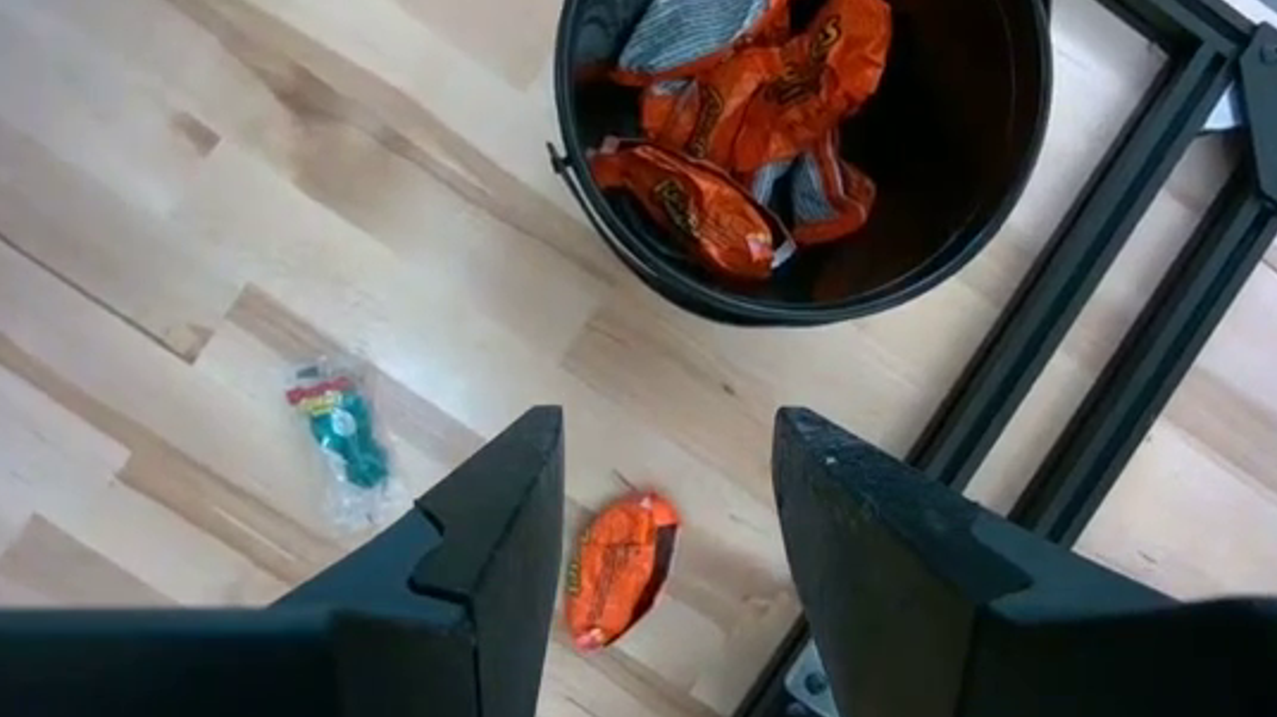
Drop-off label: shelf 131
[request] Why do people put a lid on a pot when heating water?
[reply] The lid keeps heat in, so the water boils sooner.
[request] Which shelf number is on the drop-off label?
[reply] Shelf 131
[request] What's the orange packet at pixel (620, 568)'s width?
[reply] about 3.9 centimeters
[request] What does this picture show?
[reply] A dark gripper is over a wooden surface with an orange wrapper and a small clear packet holding something green, near a black bucket with more orange wrappers inside.
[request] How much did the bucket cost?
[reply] Can't tell from the photo.
[request] Please, the length of the orange packet at pixel (620, 568)?
[reply] about 7.0 centimeters
